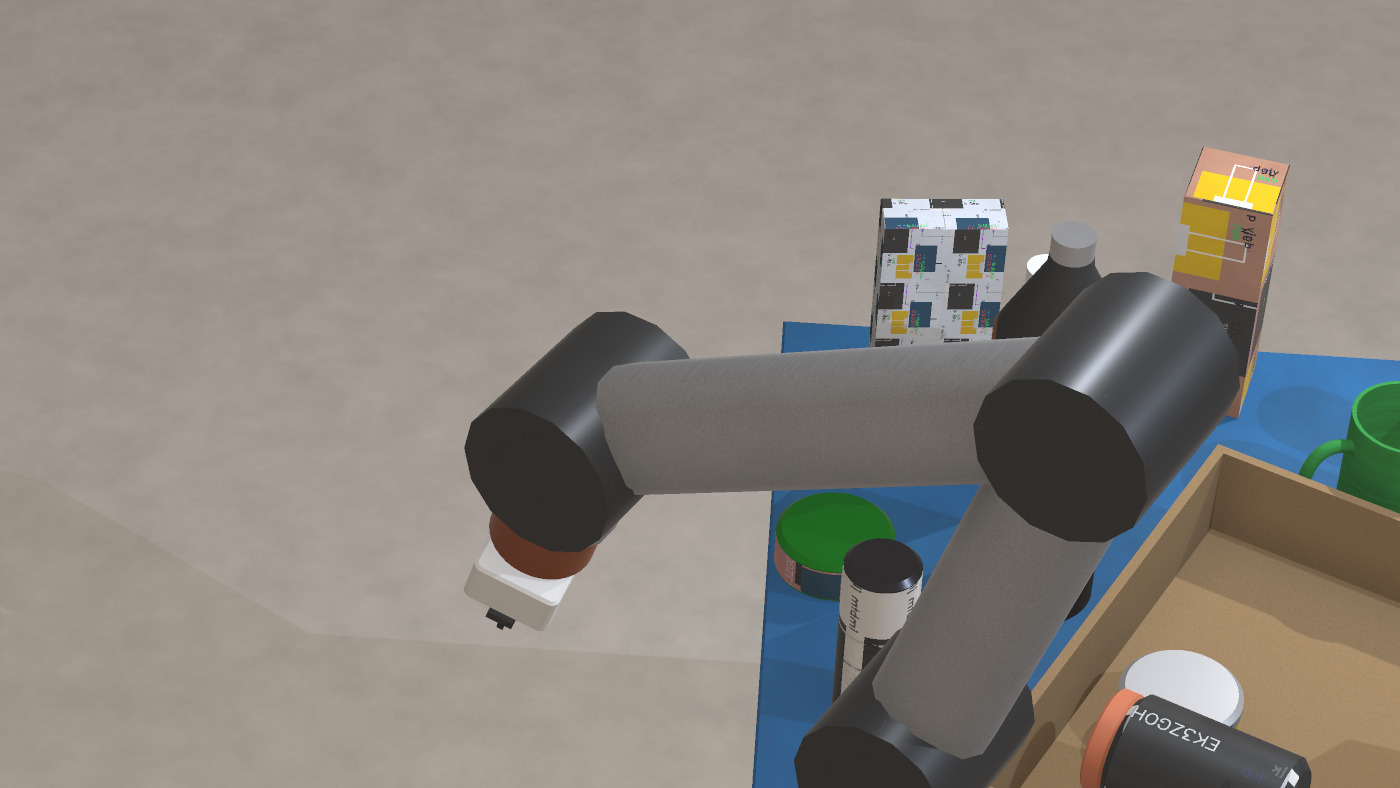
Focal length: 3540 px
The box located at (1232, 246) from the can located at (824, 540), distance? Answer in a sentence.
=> The estimated distance from the can located at (824, 540) to the box located at (1232, 246) is 0.38 m.
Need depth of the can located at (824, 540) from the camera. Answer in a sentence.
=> From the lens, the can located at (824, 540) is about 2.50 m away.
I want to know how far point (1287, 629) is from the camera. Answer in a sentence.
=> Relative to the camera, point (1287, 629) sits at a depth of 2.49 m.
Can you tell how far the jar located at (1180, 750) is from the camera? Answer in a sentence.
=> The camera is separated from the jar located at (1180, 750) by 2.29 m.
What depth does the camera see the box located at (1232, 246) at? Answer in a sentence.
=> The box located at (1232, 246) appears at a camera distance of 2.58 m.
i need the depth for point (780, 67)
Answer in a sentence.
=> Point (780, 67) sits 4.58 m from the camera.
